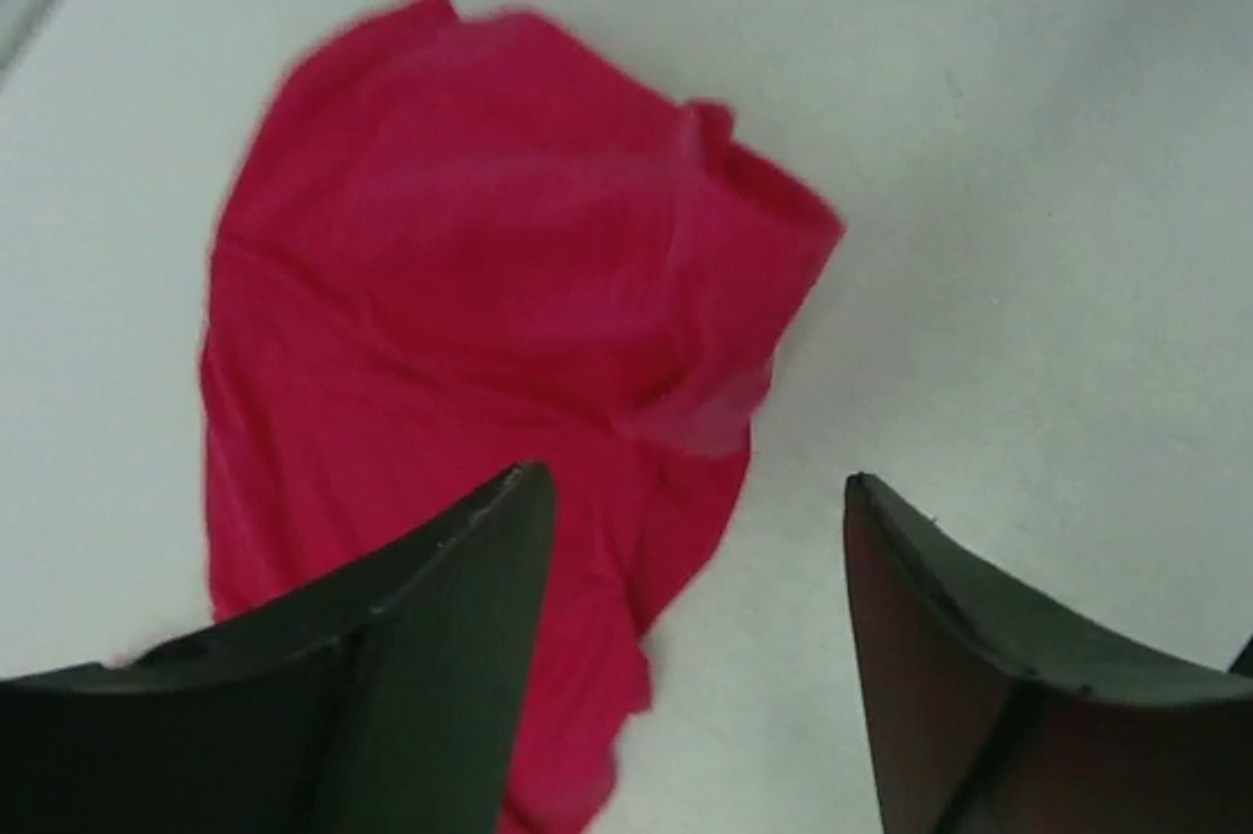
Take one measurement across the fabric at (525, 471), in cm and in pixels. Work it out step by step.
Physical span ~ 28.2 cm
Endpoints: (205, 334), (709, 551)
Span in the image = sqrt((709 - 205)**2 + (551 - 334)**2) = 549 px
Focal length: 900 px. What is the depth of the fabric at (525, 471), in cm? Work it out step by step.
Distance from the camera = focal length * physical span / span in the image = 900 * 28.2 / 549 = 46.2 cm
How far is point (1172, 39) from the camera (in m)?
0.465
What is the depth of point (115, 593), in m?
0.464
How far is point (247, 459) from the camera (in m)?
0.455
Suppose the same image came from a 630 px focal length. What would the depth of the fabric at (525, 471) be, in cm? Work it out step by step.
Distance from the camera = focal length * physical span / span in the image = 630 * 28.2 / 549 = 32.4 cm
